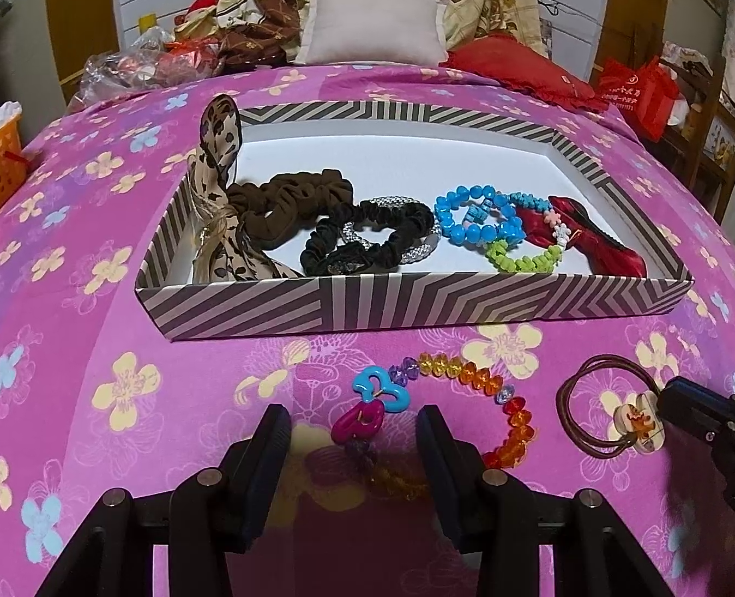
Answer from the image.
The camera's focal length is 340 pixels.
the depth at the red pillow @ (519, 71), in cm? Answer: Close to 57.8 cm.
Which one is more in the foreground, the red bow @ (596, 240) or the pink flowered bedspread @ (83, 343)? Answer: That would be the pink flowered bedspread.
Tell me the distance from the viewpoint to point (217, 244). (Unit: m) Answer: It's about 0.158 m away.
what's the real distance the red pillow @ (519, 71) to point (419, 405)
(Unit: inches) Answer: Best guess: 31.3 in.
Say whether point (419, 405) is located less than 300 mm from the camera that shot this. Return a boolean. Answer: true
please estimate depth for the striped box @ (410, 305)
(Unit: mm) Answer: I'd estimate 136 mm.
